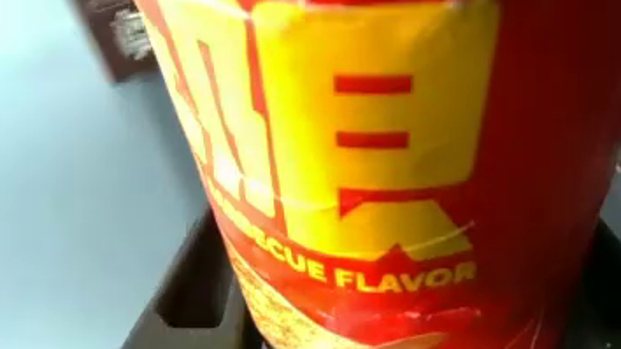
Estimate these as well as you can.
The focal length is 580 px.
- depth at the spot at [30, 316]: 25.9 centimeters
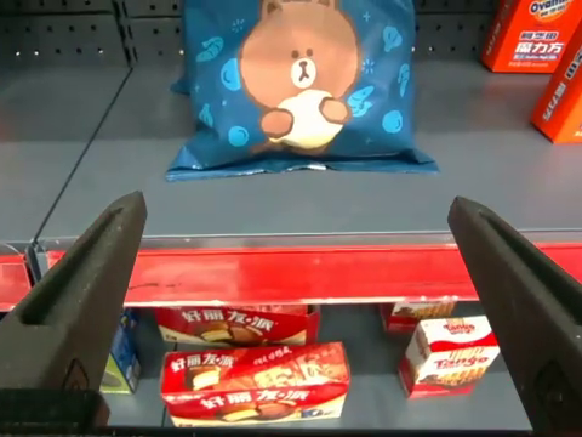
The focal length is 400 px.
- depth at the bear-printed blue bag at [298, 84]: 27.3 centimeters
